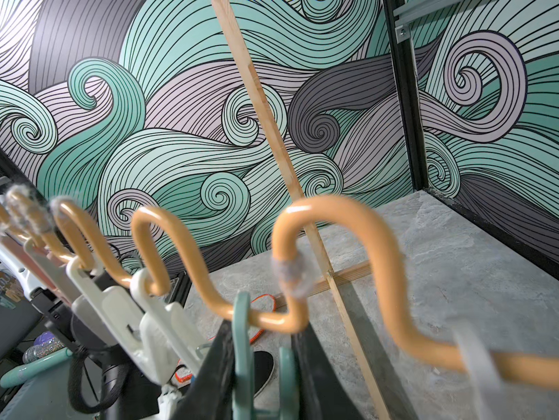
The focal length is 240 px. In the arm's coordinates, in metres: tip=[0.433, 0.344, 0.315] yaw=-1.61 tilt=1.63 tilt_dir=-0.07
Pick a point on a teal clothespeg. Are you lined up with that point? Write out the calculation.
Teal clothespeg: at (243, 391)
Where the gripper would land if lowered vertically: (263, 342)
Error right in the picture ≈ 0.001 m
Error up in the picture ≈ -0.026 m
Picture right, in the arm's axes = (cos(yaw), sin(yaw)) = (cos(-1.61), sin(-1.61)) = (-0.039, -0.999)
Picture up, in the arm's axes = (-sin(yaw), cos(yaw)) = (0.999, -0.039)
Move = error right × picture right + error up × picture up = 0.001 × (-0.039, -0.999) + (-0.026) × (0.999, -0.039) = (-0.026, 0.000) m
Target = tip + move = (0.433, 0.344) + (-0.026, 0.000) = (0.407, 0.344) m
Distance to move = √((-0.026)² + 0.000²) = 0.026 m
Lined up (within 0.02 m)? 0.026 ≥ 0.02, so no
